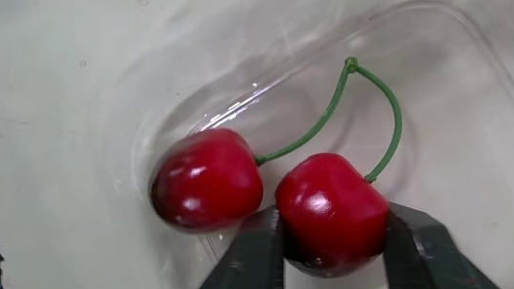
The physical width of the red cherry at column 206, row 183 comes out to 3 centimetres.
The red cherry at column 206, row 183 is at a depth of 9 centimetres.
